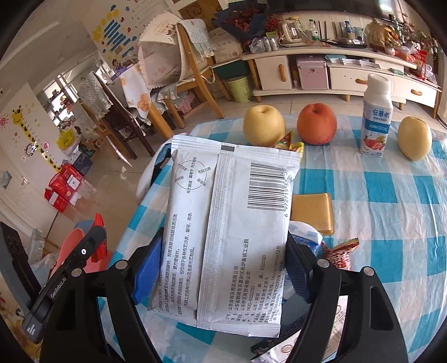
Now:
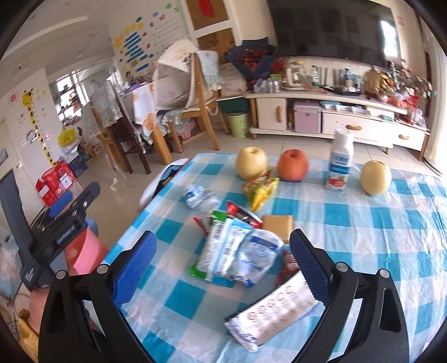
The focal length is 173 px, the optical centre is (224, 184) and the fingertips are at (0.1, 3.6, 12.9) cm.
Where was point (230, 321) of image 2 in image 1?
[259, 357]
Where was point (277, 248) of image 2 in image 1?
[315, 245]
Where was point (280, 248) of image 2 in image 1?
[319, 245]
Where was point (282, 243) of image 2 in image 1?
[321, 237]
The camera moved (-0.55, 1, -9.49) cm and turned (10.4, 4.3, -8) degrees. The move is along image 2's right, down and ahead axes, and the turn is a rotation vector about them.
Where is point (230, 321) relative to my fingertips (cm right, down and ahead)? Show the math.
Match in image 1: (259, 357)
Lens distortion: too large to triangulate
Depth ≈ 15.6 cm
Right of the camera ≈ 0.7 cm
Down from the camera ≈ 16.1 cm
From the fingertips = (right, down, depth) − fingertips = (0.7, 16.1, 15.6) − (0.1, 3.6, 12.9) = (0.6, 12.5, 2.7) cm
Would closing now pinch that exact spot? no
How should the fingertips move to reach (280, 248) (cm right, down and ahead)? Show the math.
Match in image 1: (319, 245)
Lens distortion: too large to triangulate
Depth ≈ 25.8 cm
Right of the camera ≈ 9.1 cm
Down from the camera ≈ 10.3 cm
From the fingertips = (right, down, depth) − fingertips = (9.1, 10.3, 25.8) − (0.1, 3.6, 12.9) = (9.0, 6.7, 12.9) cm
Would closing now pinch that exact spot? no
